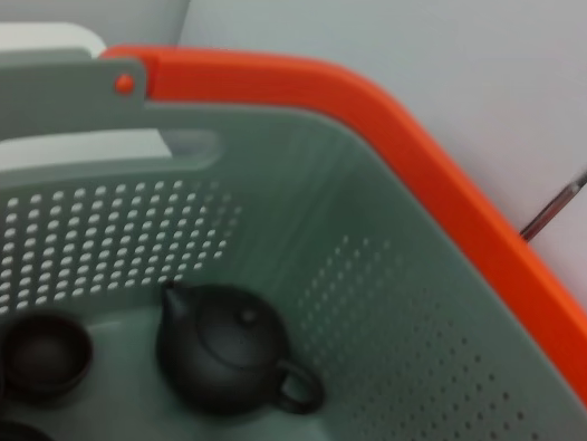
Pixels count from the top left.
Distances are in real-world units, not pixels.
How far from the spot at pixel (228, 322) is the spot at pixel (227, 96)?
Approximately 133 millimeters.

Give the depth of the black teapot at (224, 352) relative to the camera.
Depth: 377 millimeters.

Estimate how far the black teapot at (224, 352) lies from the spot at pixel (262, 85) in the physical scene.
Straight line: 150 millimeters.

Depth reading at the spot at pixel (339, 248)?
It's 379 millimeters away.

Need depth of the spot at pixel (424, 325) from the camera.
It's roughly 341 millimeters from the lens.

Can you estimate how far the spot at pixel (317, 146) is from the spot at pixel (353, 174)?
Roughly 24 millimeters in a straight line.

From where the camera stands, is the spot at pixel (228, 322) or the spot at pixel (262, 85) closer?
The spot at pixel (262, 85) is the nearer one.

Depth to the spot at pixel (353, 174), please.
Roughly 358 millimeters.

